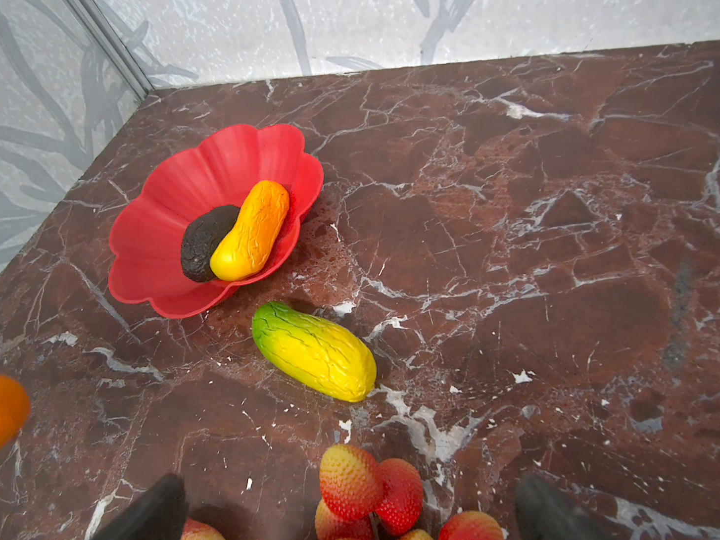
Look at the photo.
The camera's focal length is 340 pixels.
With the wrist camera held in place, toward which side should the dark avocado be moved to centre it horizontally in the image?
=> Right.
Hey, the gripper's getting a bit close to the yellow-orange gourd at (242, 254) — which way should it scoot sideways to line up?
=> Left.
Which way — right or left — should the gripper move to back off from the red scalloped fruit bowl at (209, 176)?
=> Right.
